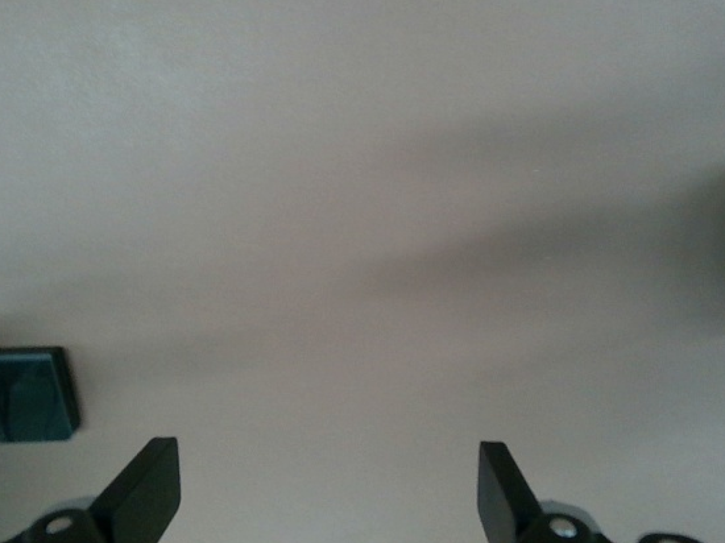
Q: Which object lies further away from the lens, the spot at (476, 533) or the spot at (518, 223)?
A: Probably the spot at (476, 533).
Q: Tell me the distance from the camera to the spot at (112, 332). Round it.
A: Looks like 42 cm.
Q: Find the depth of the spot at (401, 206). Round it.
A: About 38 cm from the camera.
